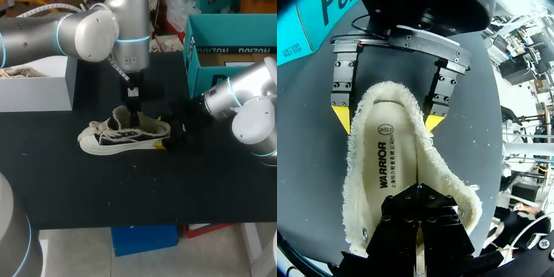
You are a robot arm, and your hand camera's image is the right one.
Prompt: Is the distance from the camera to pixel (483, 53) greater than the distance to the cream insole located at (395, 152)?
Response: Yes

Prompt: What depth does the camera see pixel (427, 180) at? [cm] Just the number.
Response: 10.9

Prompt: how far is it pixel (488, 121) to the cream insole located at (395, 152)
[cm] Just the number.
Response: 20.9

Prompt: Is it more than 50 cm from the camera to pixel (488, 121)?
Response: No

Prompt: Pixel (474, 75) vs pixel (454, 162): is the first one farther from the camera?
Response: Yes

Prompt: pixel (465, 150) further from lens than pixel (373, 189)
Response: Yes

